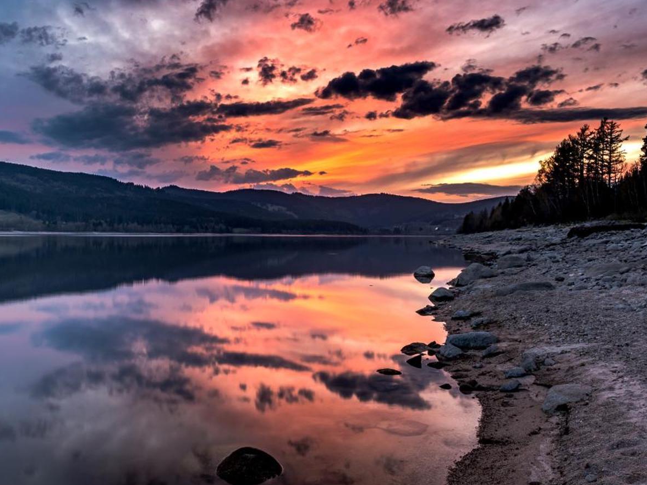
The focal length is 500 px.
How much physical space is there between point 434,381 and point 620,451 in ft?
20.6

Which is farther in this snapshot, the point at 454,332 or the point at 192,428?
the point at 454,332

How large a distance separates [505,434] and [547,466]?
1.70 meters

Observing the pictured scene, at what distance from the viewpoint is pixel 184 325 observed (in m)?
24.0

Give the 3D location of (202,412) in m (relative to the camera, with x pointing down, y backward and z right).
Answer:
(4.15, -11.95, -2.93)

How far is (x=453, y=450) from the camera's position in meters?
9.35

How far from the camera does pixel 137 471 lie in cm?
888

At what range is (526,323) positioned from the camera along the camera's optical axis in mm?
17347

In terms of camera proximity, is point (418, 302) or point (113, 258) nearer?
point (418, 302)

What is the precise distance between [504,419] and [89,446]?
8522 millimetres

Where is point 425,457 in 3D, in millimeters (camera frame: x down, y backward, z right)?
(4001, -9185, 1889)

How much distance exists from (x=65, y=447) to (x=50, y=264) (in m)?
55.7

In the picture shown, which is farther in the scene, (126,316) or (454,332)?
(126,316)

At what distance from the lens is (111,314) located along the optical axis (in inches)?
1050

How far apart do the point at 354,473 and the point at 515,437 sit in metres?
3.16

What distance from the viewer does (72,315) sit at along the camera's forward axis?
85.9 ft

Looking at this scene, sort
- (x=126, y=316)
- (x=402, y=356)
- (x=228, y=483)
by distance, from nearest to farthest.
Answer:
1. (x=228, y=483)
2. (x=402, y=356)
3. (x=126, y=316)

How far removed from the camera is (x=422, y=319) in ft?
76.6

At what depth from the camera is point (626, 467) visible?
692cm

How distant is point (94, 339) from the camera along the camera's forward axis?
67.8 feet

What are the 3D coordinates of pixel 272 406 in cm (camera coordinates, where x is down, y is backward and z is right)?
(412, -1232, -127)

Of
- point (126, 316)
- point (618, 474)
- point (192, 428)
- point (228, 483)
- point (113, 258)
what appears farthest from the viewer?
point (113, 258)

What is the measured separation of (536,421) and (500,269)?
26.8 m
